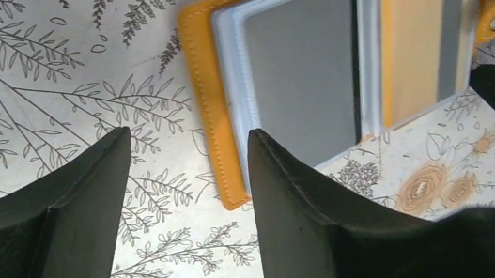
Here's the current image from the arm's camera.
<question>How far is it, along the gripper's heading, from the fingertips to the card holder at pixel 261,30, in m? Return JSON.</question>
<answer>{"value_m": 0.035}</answer>
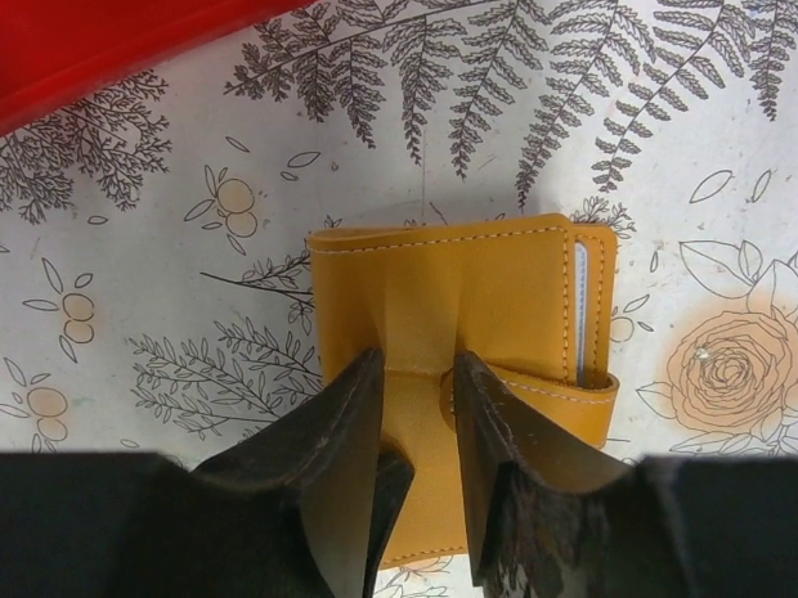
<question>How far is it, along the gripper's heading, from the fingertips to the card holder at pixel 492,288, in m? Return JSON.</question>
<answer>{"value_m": 0.013}</answer>
